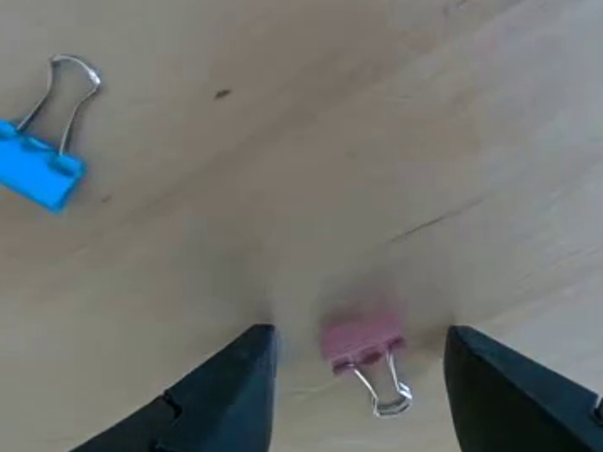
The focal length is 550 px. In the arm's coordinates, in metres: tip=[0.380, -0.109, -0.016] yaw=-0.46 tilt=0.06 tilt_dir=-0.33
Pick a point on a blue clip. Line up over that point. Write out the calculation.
Blue clip: at (32, 167)
Where the gripper would land: (345, 350)
Gap right in the image ≈ -0.052 m
Gap up in the image ≈ 0.040 m
Image right, in the arm's axes = (cos(yaw), sin(yaw)) = (cos(-0.46), sin(-0.46)) = (0.896, -0.444)
Image up, in the arm's axes = (-sin(yaw), cos(yaw)) = (0.444, 0.896)
Move = gap right × image right + gap up × image up = -0.052 × (0.896, -0.444) + 0.040 × (0.444, 0.896) = (-0.029, 0.059) m
New position = tip + move = (0.380, -0.109) + (-0.029, 0.059) = (0.351, -0.050) m
Distance to move = √((-0.029)² + 0.059²) = 0.066 m
Lined up before moving (within 0.02 m)? 0.066 ≥ 0.02, so no
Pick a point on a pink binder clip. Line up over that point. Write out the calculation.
Pink binder clip: at (363, 341)
Where the gripper would land: (345, 350)
Gap right in the image ≈ 0.003 m
Gap up in the image ≈ 0.006 m
Image right, in the arm's axes = (cos(yaw), sin(yaw)) = (cos(-0.46), sin(-0.46)) = (0.896, -0.444)
Image up, in the arm's axes = (-sin(yaw), cos(yaw)) = (0.444, 0.896)
Move = gap right × image right + gap up × image up = 0.003 × (0.896, -0.444) + 0.006 × (0.444, 0.896) = (0.005, 0.004) m
New position = tip + move = (0.380, -0.109) + (0.005, 0.004) = (0.385, -0.105) m
Distance to move = √(0.005² + 0.004²) = 0.006 m
Lined up before moving (within 0.02 m)? 0.006 < 0.02, so yes
